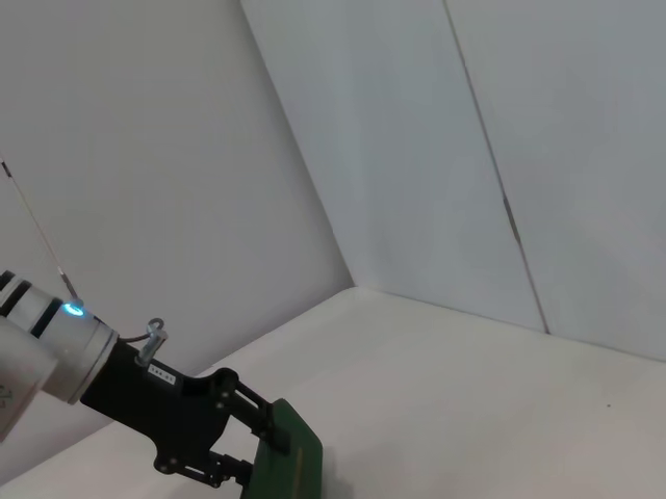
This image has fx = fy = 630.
What depth does the camera see the surface at (215, 74) at? Tell me briefly.
882 mm from the camera.
In this picture, how far from the camera is the surface at (440, 343)? Tell me briefly.
That's 733 mm.
Estimate the distance that separates the surface at (69, 76) and the surface at (174, 84). Tell me briefly.
The distance is about 130 mm.
Looking at this photo, what's the depth of the surface at (402, 472)? Tell me briefly.
535 mm.
Farther one, the surface at (609, 92) or the surface at (174, 84)? Tell me briefly.
The surface at (174, 84) is farther.
